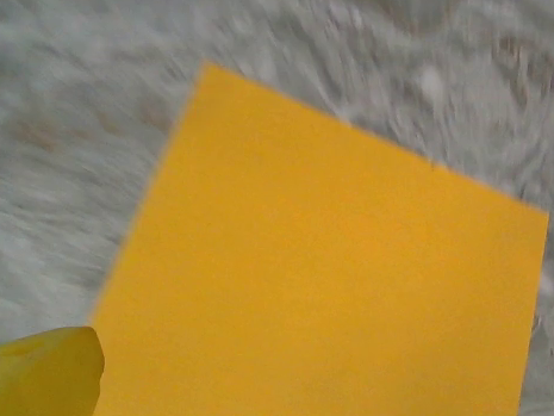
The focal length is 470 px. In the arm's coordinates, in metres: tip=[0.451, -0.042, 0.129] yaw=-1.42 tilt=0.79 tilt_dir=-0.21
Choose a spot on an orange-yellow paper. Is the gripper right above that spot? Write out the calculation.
Orange-yellow paper: pixel (318, 297)
Going straight down, the gripper lands at: (245, 329)
Gap right in the picture ≈ 0.031 m
Gap up in the picture ≈ 0.013 m
Picture right, in the arm's axes = (cos(yaw), sin(yaw)) = (cos(-1.42), sin(-1.42)) = (0.150, -0.989)
Picture up, in the arm's axes = (-sin(yaw), cos(yaw)) = (0.989, 0.150)
Move = gap right × picture right + gap up × picture up = 0.031 × (0.150, -0.989) + 0.013 × (0.989, 0.150) = (0.018, -0.029) m
Goal = tip + move = (0.451, -0.042) + (0.018, -0.029) = (0.469, -0.071) m
Distance to move = √(0.018² + (-0.029)²) = 0.034 m
Lined up (within 0.02 m)? 0.034 ≥ 0.02, so no
